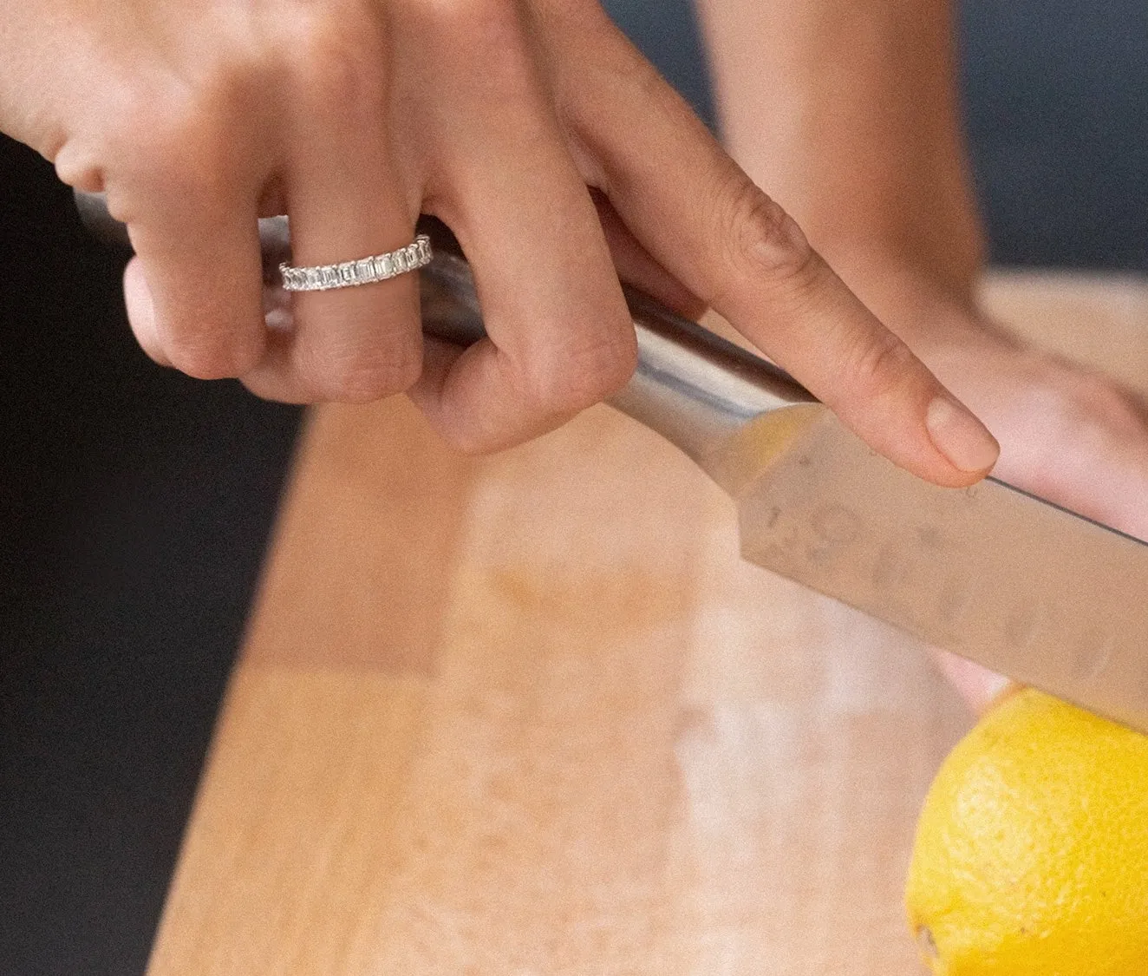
Prompt: I need to know: is the eternity ring at [358, 269] over 68 cm from the camera? (Y/N)
Response: N

Prompt: Which object, the knife handle at [667, 346] or the spot at pixel [48, 659], has more distance to the camera?
Response: spot at pixel [48, 659]

Prompt: Check which of the spot at pixel [145, 815] and the spot at pixel [328, 240] is farther from the camera.
Response: spot at pixel [145, 815]

Prompt: Give me the depth of the spot at pixel [137, 591]. Report lengths in centimetres. Digits only.
Response: 41.1

Prompt: Give me the direct distance from the knife handle at [667, 346] to the spot at pixel [328, 240]. Report lengths in centimetres. Digits only.
Response: 5.6

Prompt: Can you measure the spot at pixel [145, 815] to the eternity ring at [358, 269], in centimetres? Digits only.
Response: 13.0

